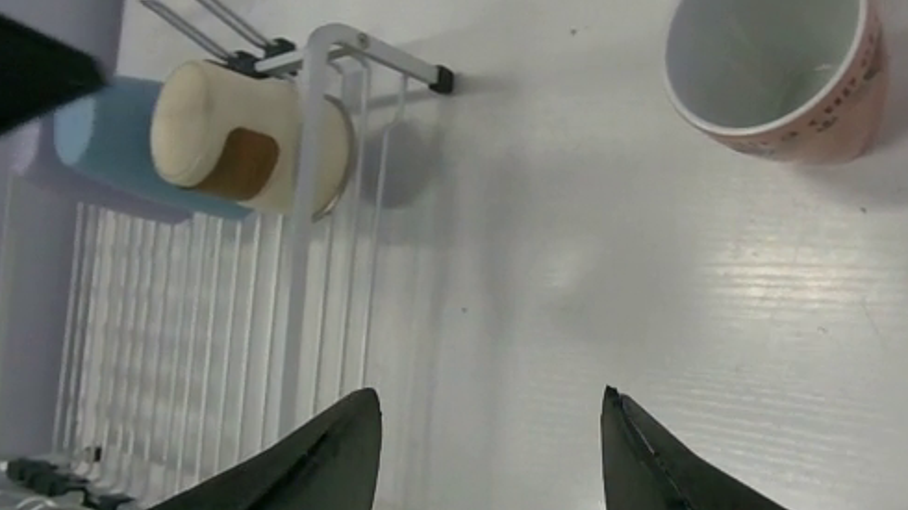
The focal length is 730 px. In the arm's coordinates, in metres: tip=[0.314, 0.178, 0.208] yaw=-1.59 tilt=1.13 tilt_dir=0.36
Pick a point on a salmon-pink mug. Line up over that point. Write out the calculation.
Salmon-pink mug: pixel (777, 67)
Where the gripper would land: (800, 409)
Error right in the picture ≈ 0.005 m, ignoring height (the point only appears left of the landing spot because of the viewpoint)
Error up in the picture ≈ 0.138 m
Picture right, in the arm's axes = (cos(yaw), sin(yaw)) = (cos(-1.59), sin(-1.59)) = (-0.019, -1.000)
Picture up, in the arm's axes = (-sin(yaw), cos(yaw)) = (1.000, -0.019)
Move = error right × picture right + error up × picture up = 0.005 × (-0.019, -1.000) + 0.138 × (1.000, -0.019) = (0.138, -0.008) m
New position = tip + move = (0.314, 0.178) + (0.138, -0.008) = (0.452, 0.170) m
Length of the move = √(0.138² + (-0.008)²) = 0.138 m
Lined up to begin with (within 0.02 m)? 0.138 ≥ 0.02, so no
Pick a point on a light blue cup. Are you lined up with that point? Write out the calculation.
Light blue cup: pixel (100, 128)
Where the gripper would land: (800, 409)
Error right in the picture ≈ -0.310 m
Error up in the picture ≈ 0.148 m
Picture right, in the arm's axes = (cos(yaw), sin(yaw)) = (cos(-1.59), sin(-1.59)) = (-0.019, -1.000)
Picture up, in the arm's axes = (-sin(yaw), cos(yaw)) = (1.000, -0.019)
Move = error right × picture right + error up × picture up = -0.310 × (-0.019, -1.000) + 0.148 × (1.000, -0.019) = (0.154, 0.307) m
New position = tip + move = (0.314, 0.178) + (0.154, 0.307) = (0.468, 0.485) m
Length of the move = √(0.154² + 0.307²) = 0.343 m
Lined up (within 0.02 m)? 0.343 ≥ 0.02, so no
